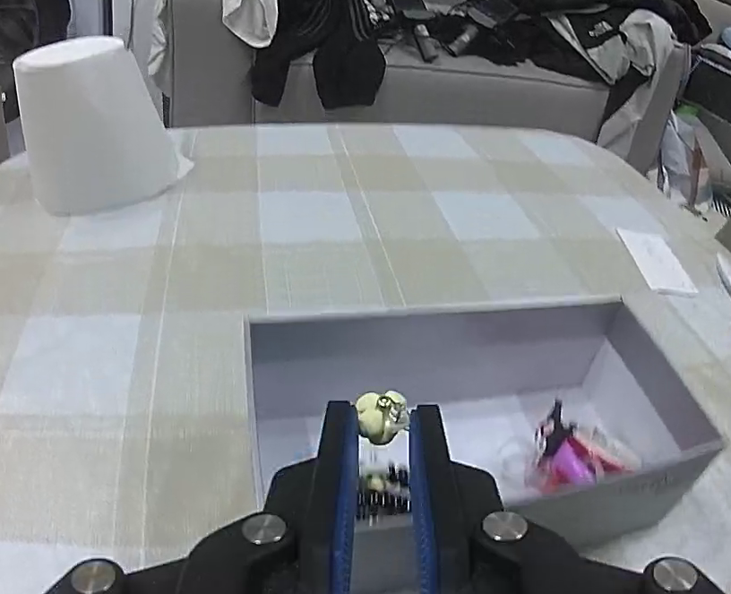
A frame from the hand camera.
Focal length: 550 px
the spot at <164, 463> z-depth: 22.8 centimeters
farther target (the spot at <250, 280>, the spot at <316, 12>): the spot at <316, 12>
the spot at <689, 169> camera range: 145.0 centimeters
measured distance the spot at <316, 12> to the spot at <313, 348>: 114.1 centimeters
